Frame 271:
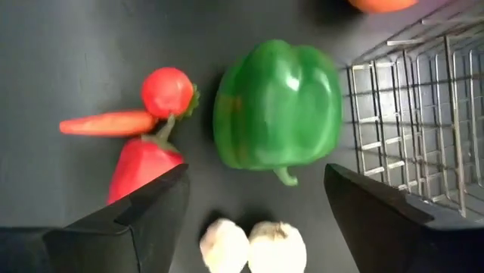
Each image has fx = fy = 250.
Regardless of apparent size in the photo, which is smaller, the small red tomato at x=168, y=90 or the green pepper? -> the small red tomato
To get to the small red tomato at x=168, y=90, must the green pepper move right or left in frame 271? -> left
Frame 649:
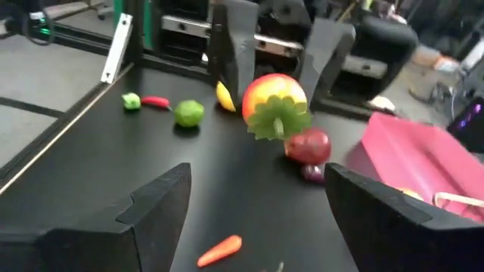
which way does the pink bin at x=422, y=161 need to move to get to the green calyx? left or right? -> left
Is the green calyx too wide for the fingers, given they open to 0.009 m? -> yes
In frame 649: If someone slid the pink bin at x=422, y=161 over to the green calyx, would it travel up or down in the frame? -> up
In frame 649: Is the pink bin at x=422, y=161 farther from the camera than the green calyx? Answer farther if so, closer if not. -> farther
